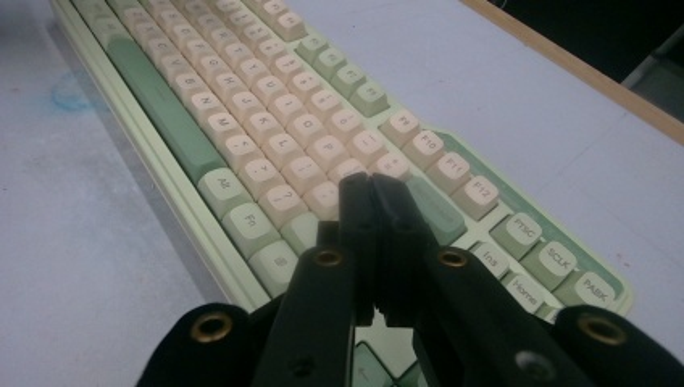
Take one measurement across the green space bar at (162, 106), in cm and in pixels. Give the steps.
Physical size ~ 1.8 cm
Edges: (149, 116), (177, 96)
Size in pixels = sqrt((177 - 149)**2 + (116 - 96)**2) = 34 px
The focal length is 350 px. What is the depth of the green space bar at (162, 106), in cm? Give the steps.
Depth = focal length * physical size / size in pixels = 350 * 1.8 / 34 = 18.5 cm
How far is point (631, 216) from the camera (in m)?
0.246
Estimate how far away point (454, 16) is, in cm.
38.6
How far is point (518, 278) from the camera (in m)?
0.152
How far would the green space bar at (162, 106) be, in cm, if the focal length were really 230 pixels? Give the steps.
Depth = focal length * physical size / size in pixels = 230 * 1.8 / 34 = 12.2 cm
